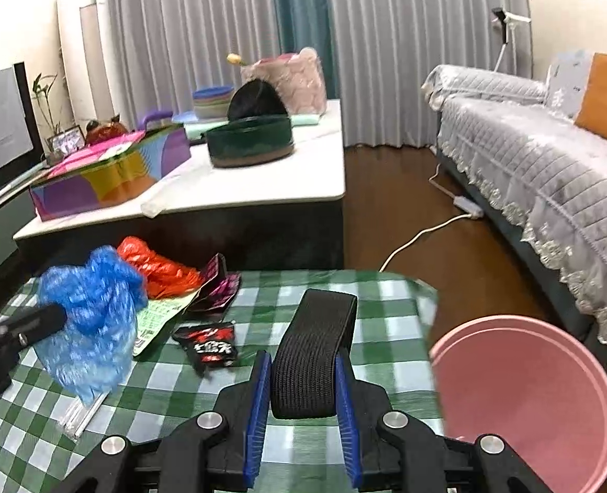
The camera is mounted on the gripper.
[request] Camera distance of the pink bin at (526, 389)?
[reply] 33.0 centimeters
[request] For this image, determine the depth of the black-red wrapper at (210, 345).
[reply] 27.2 centimeters
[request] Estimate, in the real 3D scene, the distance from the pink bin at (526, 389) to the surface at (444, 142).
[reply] 134.7 centimeters
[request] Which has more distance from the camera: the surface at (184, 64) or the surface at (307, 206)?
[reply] The surface at (184, 64)
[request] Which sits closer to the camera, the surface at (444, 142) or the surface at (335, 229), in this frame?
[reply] The surface at (335, 229)
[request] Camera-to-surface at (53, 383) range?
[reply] 25.8 centimeters
